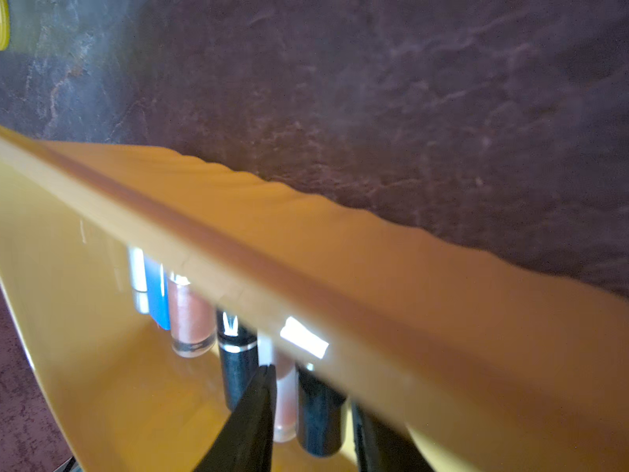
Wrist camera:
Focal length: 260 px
<question>The spot at pixel (197, 18) vs the spot at pixel (377, 89): is the first one farther from the camera?</question>
<answer>Yes.</answer>
<question>The spot at pixel (28, 51) is less than 35 centimetres from camera, true?</question>
<answer>Yes.</answer>
<question>what depth is the spot at pixel (517, 251) at</question>
<answer>7.0 centimetres.</answer>
